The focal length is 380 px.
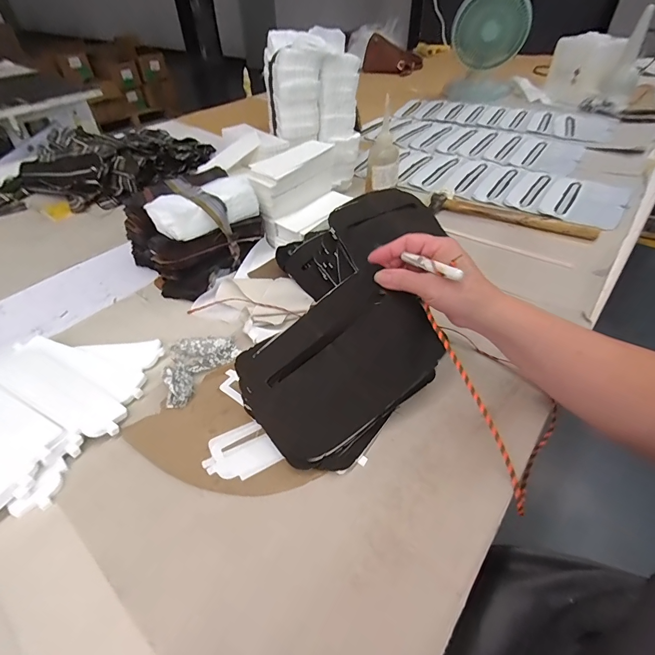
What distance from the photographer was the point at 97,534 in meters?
0.325

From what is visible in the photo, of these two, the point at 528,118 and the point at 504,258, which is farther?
the point at 528,118

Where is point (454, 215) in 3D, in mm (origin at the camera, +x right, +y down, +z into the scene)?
(238, -209, 709)

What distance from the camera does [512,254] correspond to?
0.610 m

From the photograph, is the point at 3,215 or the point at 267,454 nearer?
the point at 267,454

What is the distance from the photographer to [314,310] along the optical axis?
41.3 cm

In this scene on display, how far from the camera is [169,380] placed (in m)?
0.432

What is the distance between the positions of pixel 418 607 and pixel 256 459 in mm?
180

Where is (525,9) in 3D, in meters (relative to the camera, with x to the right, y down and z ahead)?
(0.589, -0.949, 1.127)

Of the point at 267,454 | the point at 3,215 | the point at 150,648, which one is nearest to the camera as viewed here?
the point at 150,648

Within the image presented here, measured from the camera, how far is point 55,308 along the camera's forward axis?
569 mm

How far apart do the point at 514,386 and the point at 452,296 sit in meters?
0.141

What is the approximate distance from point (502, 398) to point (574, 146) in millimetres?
816

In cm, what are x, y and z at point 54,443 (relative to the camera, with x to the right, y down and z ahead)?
(-26.4, 11.3, 36.6)

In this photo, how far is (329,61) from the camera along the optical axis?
64.4cm

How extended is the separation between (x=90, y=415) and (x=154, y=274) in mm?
278

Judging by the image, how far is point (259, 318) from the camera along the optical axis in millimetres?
509

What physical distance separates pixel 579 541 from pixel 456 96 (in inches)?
58.60

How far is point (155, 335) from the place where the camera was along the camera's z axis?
1.714 ft

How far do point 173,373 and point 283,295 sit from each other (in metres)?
0.186

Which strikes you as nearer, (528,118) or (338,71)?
(338,71)

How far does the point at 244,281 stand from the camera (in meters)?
0.558

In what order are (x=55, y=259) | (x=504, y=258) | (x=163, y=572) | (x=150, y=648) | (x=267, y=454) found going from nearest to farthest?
(x=150, y=648) < (x=163, y=572) < (x=267, y=454) < (x=504, y=258) < (x=55, y=259)
